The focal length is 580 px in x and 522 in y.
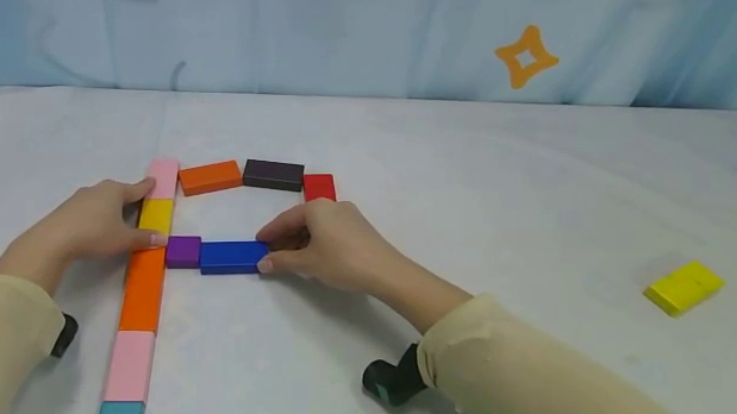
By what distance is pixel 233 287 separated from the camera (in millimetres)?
504

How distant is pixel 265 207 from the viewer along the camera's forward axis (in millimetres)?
561

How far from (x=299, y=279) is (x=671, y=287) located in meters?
0.31

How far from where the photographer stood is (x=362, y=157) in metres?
0.62

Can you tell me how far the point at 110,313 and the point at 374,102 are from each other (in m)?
0.40

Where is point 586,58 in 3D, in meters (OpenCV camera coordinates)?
(0.235, -0.184, 0.694)

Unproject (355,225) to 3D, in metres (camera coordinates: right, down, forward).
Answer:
(-0.012, 0.016, 0.468)

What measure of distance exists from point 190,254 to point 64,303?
0.383 ft

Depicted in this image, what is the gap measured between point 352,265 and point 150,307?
17.8 centimetres

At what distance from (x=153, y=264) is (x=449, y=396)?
0.26 meters

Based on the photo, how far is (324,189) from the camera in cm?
58.3

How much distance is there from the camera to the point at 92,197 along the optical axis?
449mm

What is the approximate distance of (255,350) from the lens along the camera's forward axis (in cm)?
46.9

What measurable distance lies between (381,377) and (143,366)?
17.9 cm

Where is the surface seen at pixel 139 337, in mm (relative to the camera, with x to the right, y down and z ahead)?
(-181, 117, 451)

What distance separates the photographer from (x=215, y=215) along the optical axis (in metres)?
0.55

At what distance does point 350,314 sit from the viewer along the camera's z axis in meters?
0.50

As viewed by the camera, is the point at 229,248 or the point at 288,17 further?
the point at 288,17

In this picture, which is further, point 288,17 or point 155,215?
point 288,17

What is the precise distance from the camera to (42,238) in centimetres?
38.7
